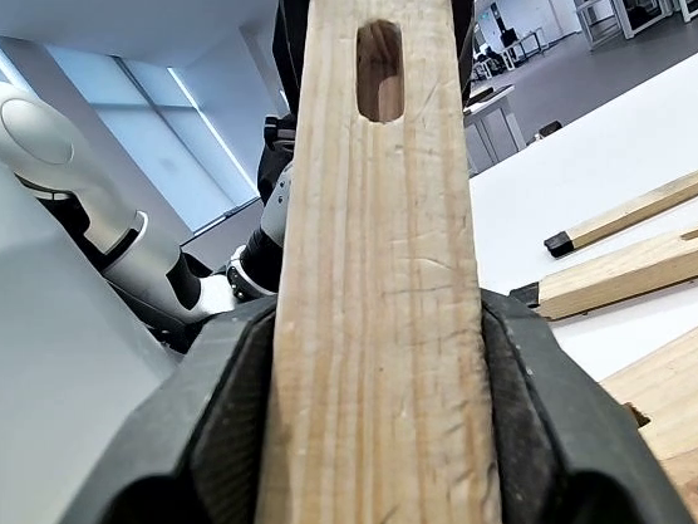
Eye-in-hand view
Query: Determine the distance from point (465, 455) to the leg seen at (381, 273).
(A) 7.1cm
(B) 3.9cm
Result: (B) 3.9cm
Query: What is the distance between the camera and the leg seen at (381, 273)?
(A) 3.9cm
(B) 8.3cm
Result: (B) 8.3cm
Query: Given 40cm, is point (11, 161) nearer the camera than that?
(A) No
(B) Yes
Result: (B) Yes
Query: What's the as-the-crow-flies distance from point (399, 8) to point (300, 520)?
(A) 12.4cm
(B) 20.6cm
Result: (A) 12.4cm
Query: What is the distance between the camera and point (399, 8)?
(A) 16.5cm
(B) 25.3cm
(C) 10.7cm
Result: (C) 10.7cm
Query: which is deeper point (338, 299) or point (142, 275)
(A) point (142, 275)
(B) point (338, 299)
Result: (A) point (142, 275)
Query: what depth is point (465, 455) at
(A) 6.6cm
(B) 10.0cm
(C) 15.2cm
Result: (A) 6.6cm
